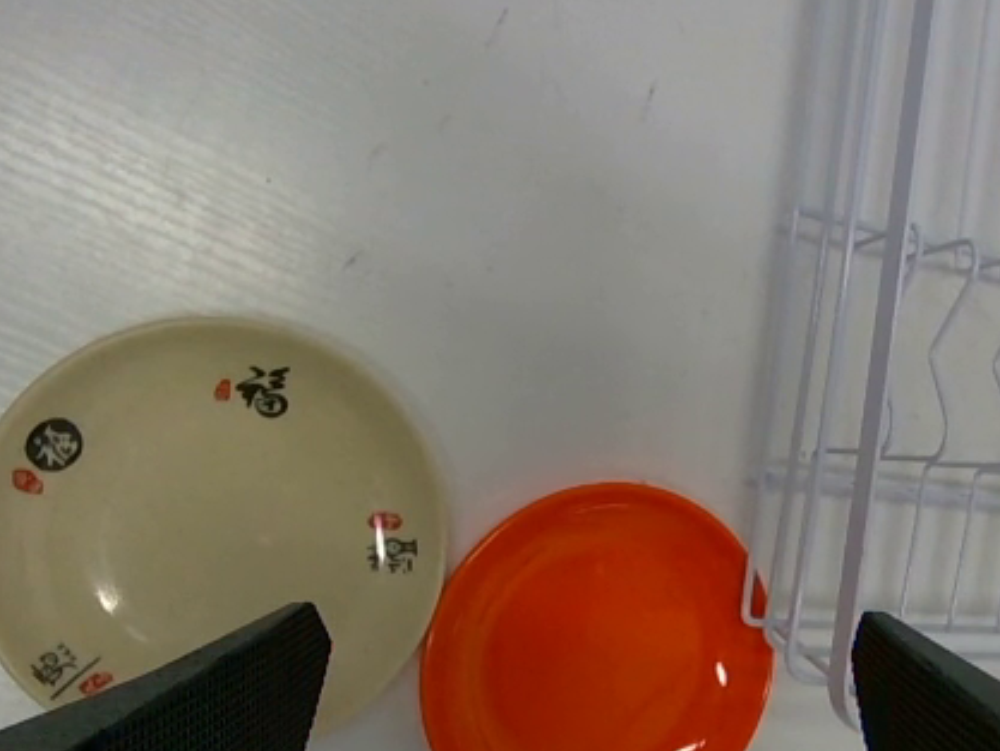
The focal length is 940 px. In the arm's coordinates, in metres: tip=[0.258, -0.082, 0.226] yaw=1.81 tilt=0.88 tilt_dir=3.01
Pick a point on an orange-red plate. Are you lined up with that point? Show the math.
Orange-red plate: at (595, 697)
Where the gripper would land if lowered vertically: (381, 519)
Gap right in the picture: about 0.085 m
Gap up in the picture: about -0.075 m
Picture right, in the arm's axes = (cos(yaw), sin(yaw)) = (cos(1.81), sin(1.81)) = (-0.237, 0.972)
Picture up, in the arm's axes = (-sin(yaw), cos(yaw)) = (-0.972, -0.237)
Move = gap right * picture right + gap up * picture up = 0.085 * (-0.237, 0.972) + (-0.075) * (-0.972, -0.237) = (0.053, 0.100) m
New position = tip + move = (0.258, -0.082) + (0.053, 0.100) = (0.311, 0.018) m
Length of the move = sqrt(0.053^2 + 0.100^2) = 0.113 m
Lined up (within 0.02 m)? 0.113 >= 0.02, so no
